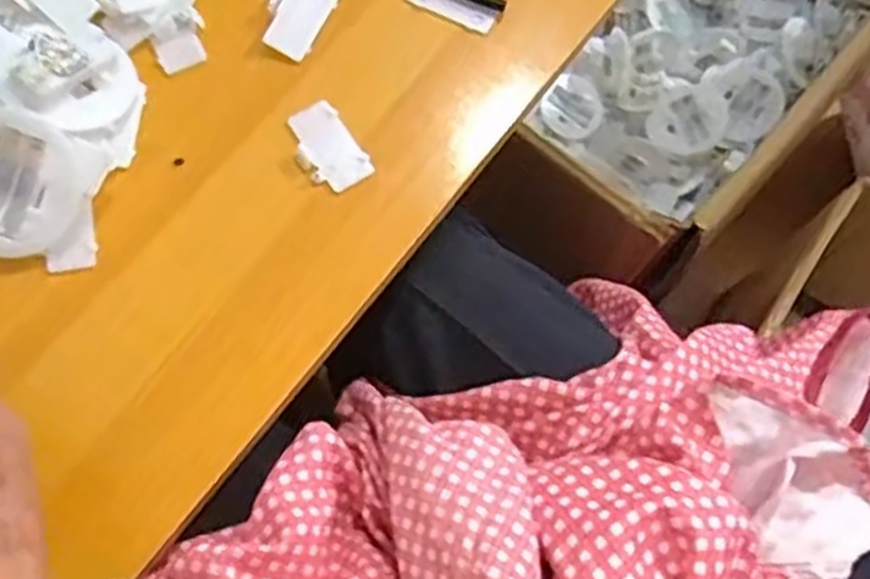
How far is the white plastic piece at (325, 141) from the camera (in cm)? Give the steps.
Endpoints: (298, 111), (352, 187)
Physical span ≈ 4.6 cm
Apparent span = √((352 - 298)² + (187 - 111)²) = 93 px
Focal length ≈ 860 px
Distance from the camera = focal length × physical span / apparent span = 860 × 4.6 / 93 = 42.5 cm
